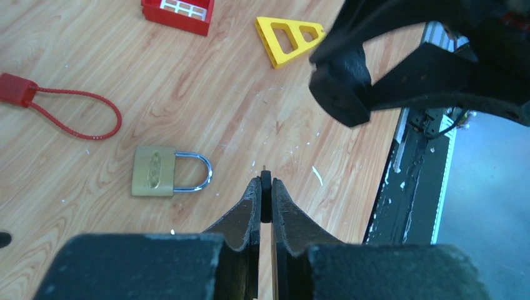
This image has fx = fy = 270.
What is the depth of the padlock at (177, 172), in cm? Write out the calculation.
Physical size ≈ 9.9 cm
Opposite edges: (133, 170), (211, 175)
Apparent size = √((211 − 133)² + (175 − 170)²) = 78 px
Distance from the camera = focal length × physical size ÷ apparent size = 270 × 9.9 ÷ 78 = 34.3 cm
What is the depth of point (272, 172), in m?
0.414
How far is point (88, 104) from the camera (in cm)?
36.0
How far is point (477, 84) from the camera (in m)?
0.162
